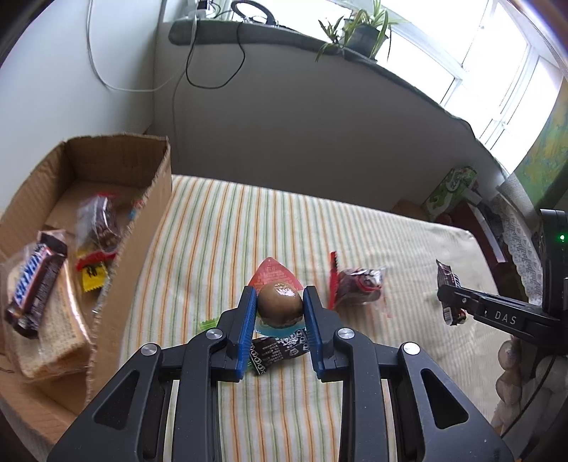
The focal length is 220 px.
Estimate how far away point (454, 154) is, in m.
0.601
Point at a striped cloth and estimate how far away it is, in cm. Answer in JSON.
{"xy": [217, 230], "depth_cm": 20.4}
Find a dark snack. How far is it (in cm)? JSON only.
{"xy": [267, 350], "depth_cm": 14.7}
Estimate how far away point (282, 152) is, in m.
0.627
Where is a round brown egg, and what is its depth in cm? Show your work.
Location: (279, 302)
Edges: (279, 281), (279, 328)
Size in the image = 328 − 281 = 47 px
Physical size ≈ 2.5 cm
Distance = focal length × physical size / size in the image = 220 × 2.5 / 47 = 11.7 cm
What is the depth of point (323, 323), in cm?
8.4
